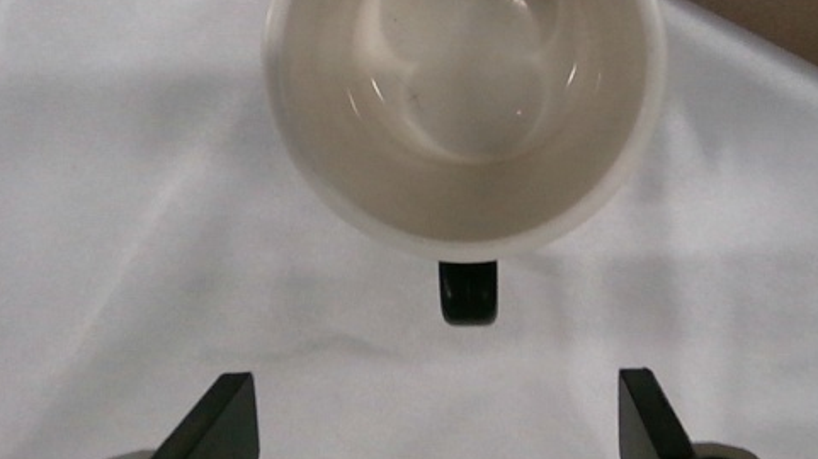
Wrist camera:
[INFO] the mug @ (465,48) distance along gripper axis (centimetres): 9
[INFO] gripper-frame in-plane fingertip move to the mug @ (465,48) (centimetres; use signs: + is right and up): (1, 8)
